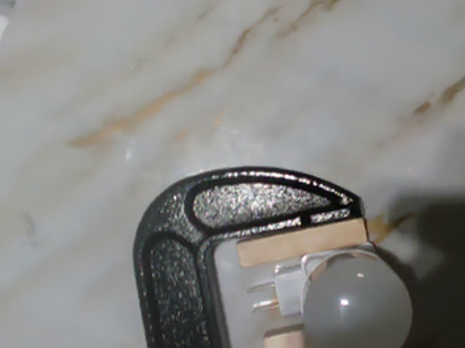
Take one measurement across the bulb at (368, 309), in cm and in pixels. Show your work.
True size: about 4.6 cm
Edge pixels: (302, 309), (410, 309)
Size in pixels = 410 - 302 = 108 px
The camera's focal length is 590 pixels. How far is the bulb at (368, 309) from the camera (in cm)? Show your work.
Depth = focal length * true size / size in pixels = 590 * 4.6 / 108 = 25.1 cm
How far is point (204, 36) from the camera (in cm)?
35.9
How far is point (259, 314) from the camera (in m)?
0.37
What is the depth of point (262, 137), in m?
0.36
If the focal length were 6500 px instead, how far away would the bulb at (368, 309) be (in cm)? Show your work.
Depth = focal length * true size / size in pixels = 6500 * 4.6 / 108 = 276.9 cm
